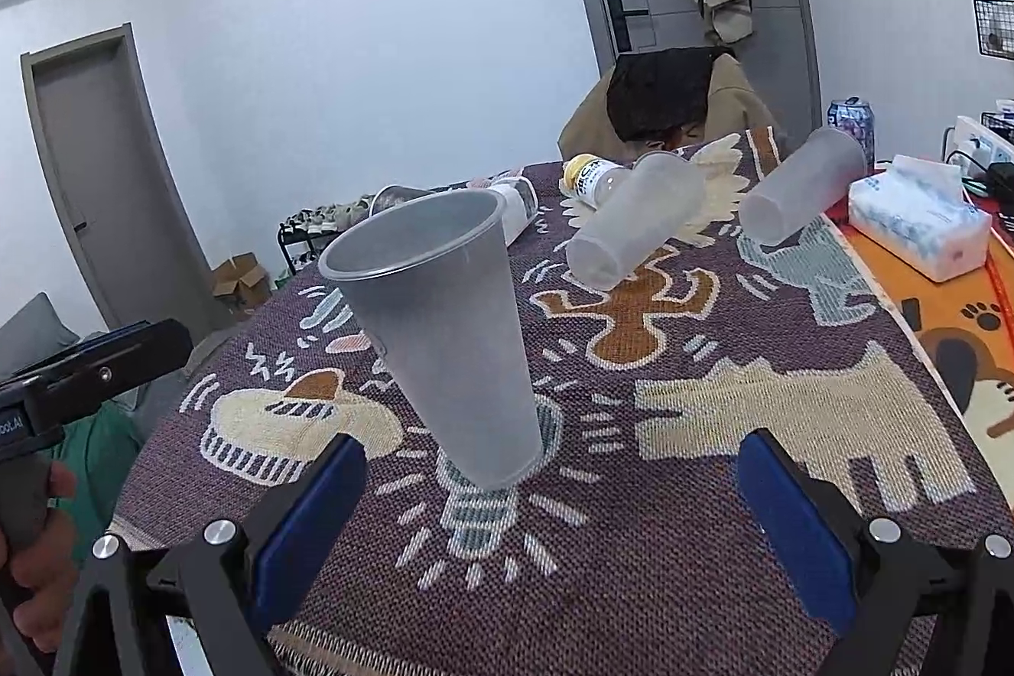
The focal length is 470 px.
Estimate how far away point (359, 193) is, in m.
2.107
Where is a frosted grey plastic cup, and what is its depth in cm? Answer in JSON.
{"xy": [424, 273], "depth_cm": 16.8}
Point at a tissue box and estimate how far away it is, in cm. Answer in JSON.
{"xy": [938, 235], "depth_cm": 29.3}
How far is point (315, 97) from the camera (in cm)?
187.2
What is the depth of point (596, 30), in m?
1.604
